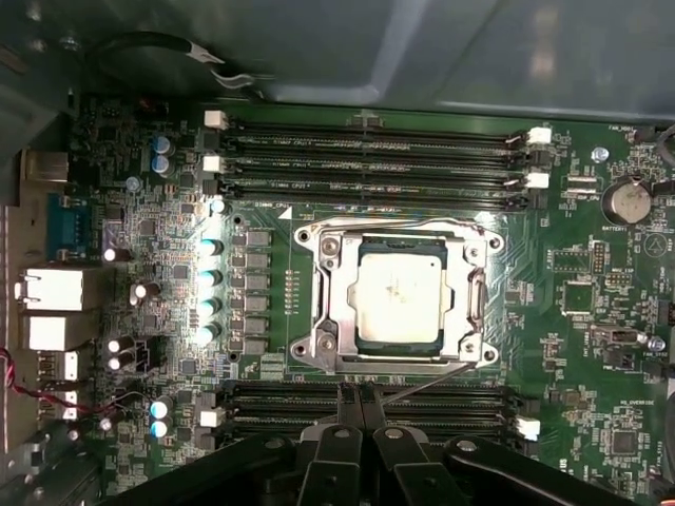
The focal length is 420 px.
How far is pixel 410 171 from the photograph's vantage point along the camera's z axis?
0.678ft

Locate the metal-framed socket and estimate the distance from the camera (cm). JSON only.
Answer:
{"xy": [317, 306], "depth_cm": 20.4}

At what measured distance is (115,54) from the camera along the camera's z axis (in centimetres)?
15.2

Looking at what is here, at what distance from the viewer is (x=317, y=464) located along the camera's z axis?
9.1 centimetres

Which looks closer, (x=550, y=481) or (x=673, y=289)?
(x=550, y=481)

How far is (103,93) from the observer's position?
0.200 meters

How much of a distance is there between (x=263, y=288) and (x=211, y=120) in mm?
80

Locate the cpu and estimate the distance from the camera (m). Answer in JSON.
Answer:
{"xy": [398, 296], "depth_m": 0.202}

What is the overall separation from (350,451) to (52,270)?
5.83 inches

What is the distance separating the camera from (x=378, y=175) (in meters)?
0.204

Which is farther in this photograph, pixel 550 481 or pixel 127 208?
pixel 127 208

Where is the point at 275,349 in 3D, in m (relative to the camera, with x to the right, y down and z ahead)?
(-0.030, 0.044, 0.208)

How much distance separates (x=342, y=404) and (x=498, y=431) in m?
0.109

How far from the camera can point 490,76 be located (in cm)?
16.9

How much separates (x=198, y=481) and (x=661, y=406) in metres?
0.241

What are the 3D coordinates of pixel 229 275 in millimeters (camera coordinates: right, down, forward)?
(-52, 7, 206)

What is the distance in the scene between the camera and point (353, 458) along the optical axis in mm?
98

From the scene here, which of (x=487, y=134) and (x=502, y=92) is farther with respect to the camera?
(x=487, y=134)

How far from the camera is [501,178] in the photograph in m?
0.206

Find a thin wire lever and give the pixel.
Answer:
(421, 387)
